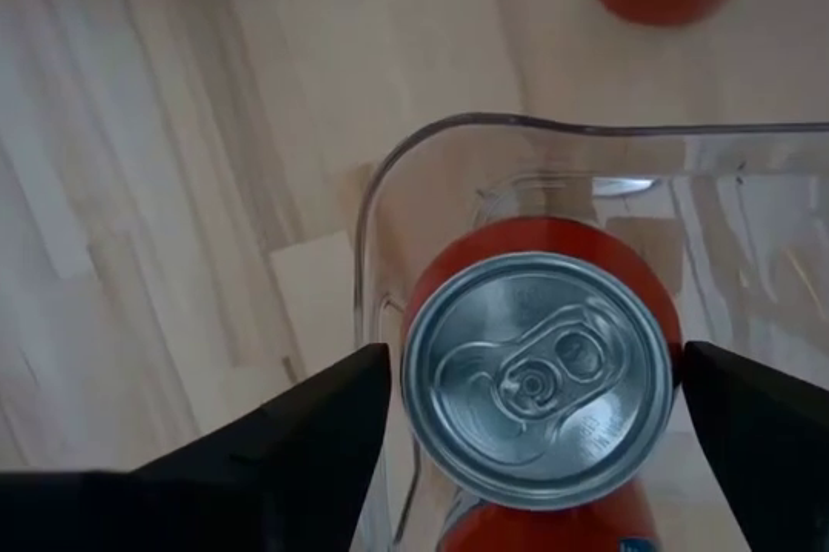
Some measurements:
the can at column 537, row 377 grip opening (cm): 5
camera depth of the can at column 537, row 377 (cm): 10
